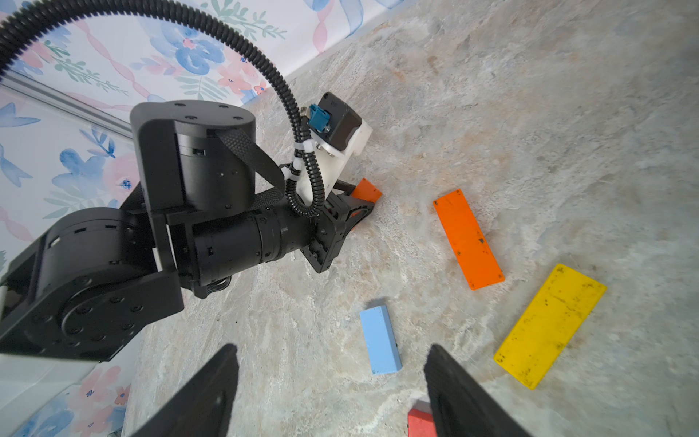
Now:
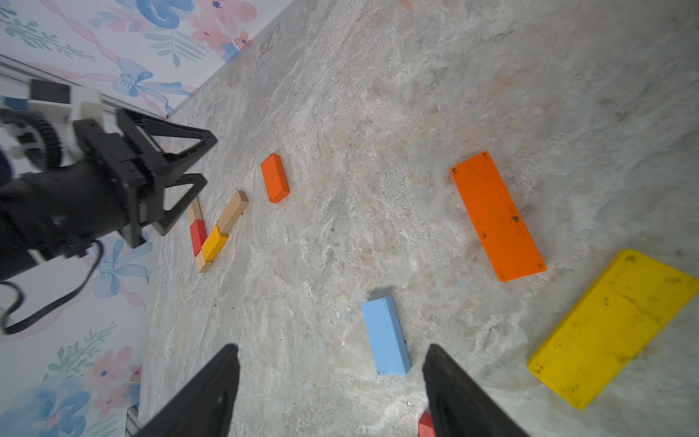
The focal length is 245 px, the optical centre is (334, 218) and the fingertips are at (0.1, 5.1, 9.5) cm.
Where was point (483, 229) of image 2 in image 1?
[458, 248]
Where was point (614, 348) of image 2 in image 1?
[553, 337]
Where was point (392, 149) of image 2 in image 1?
[387, 184]
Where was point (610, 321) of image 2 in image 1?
[549, 316]
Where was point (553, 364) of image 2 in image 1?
[511, 354]
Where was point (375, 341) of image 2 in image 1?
[371, 346]
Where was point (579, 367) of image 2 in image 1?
[529, 354]
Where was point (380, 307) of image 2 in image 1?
[377, 314]
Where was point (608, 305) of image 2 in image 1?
[547, 305]
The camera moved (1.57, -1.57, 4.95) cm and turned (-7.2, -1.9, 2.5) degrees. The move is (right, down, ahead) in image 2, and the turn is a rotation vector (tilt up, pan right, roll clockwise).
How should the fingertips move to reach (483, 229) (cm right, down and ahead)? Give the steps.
Same point in image 1: (458, 248)
Lens distortion: small, but non-square pixels can throw off triangulation
Estimated depth ≈ 18.8 cm
Right of the camera = (x - centre x) × depth / focal length = (483 - 334) × 18.8 / 245 = 11.4 cm
Down from the camera = (y - centre y) × depth / focal length = (229 - 218) × 18.8 / 245 = 0.8 cm
From the fingertips = (right, down, depth) - fingertips = (11.4, 0.8, 18.8) - (0.1, 5.1, 9.5) = (11.3, -4.3, 9.3) cm
Between the fingers? no
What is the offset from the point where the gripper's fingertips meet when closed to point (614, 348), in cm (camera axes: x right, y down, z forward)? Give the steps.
Same point in image 1: (553, 337)
Lens distortion: small
Corrected for the turn = (553, 337) rotated by (7.2, 1.9, -2.5) degrees = (561, 294)
Shift in y = 294 - 348 = -54 px
Pixels from centre = 294 - 218 = 76 px
Depth = (focal length × move down - pixels from centre × move ahead) / shift = (245 × (-1.57) - 76 × 4.95) / (-54) = (-384.65 - 376.2) / (-54) = -760.85 / (-54) = 14.1 cm
Right of the camera ≈ 16.2 cm
Down from the camera ≈ 7.0 cm
From the fingertips = (right, down, depth) - fingertips = (16.2, 7.0, 14.1) - (0.1, 5.1, 9.5) = (16.1, 1.9, 4.6) cm
Between the fingers? no
